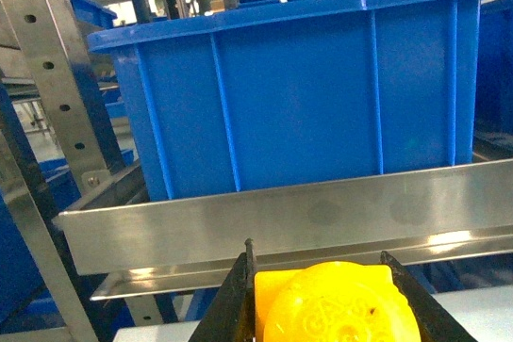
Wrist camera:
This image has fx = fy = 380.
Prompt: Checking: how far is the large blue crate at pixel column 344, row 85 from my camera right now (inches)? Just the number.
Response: 12.8

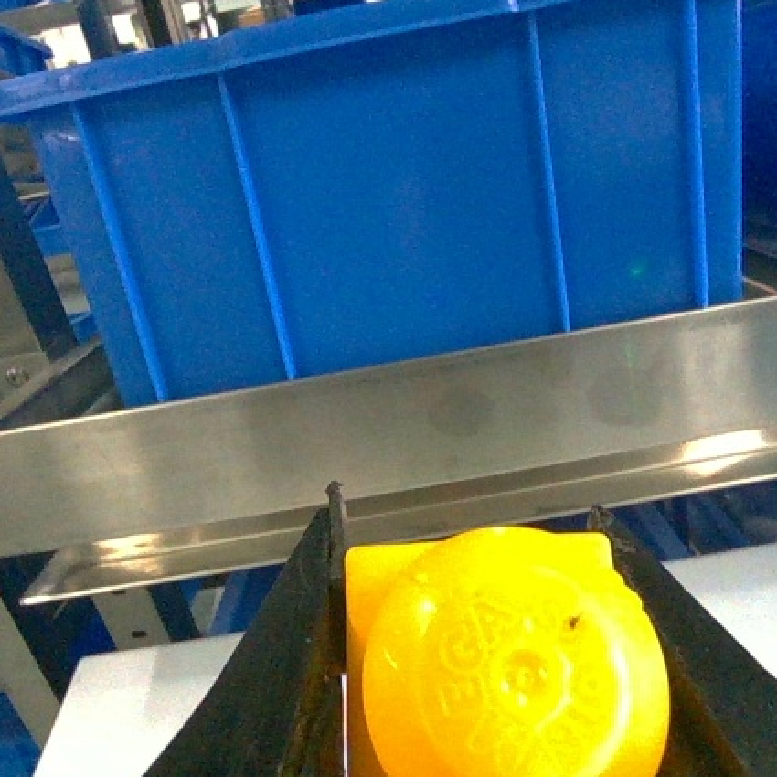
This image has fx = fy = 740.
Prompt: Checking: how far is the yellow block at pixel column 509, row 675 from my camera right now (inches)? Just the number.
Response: 2.5

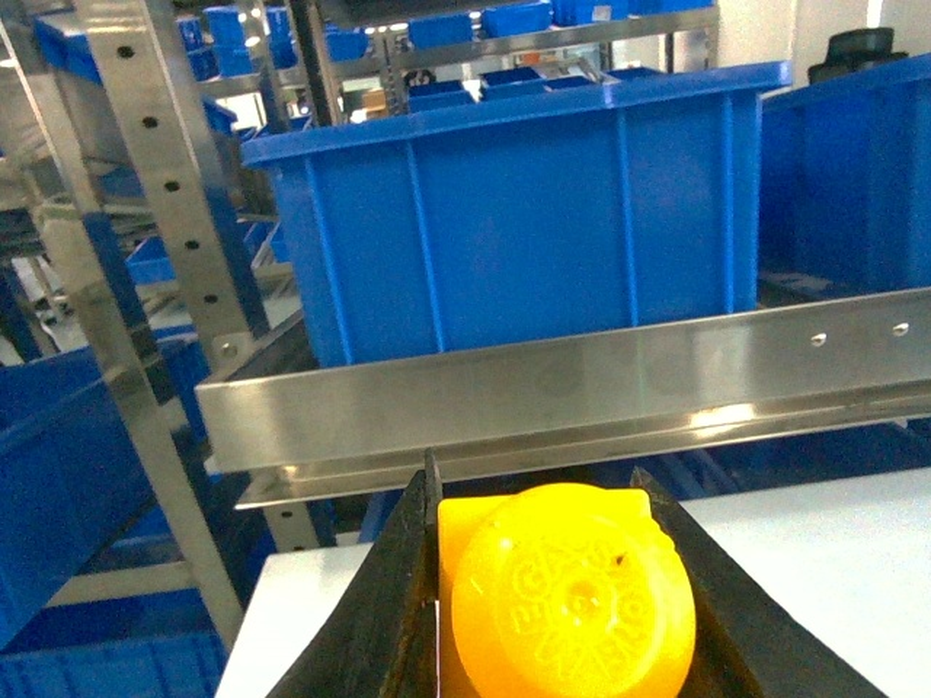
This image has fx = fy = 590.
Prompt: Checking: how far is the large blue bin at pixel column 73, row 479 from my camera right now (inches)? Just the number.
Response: 23.8

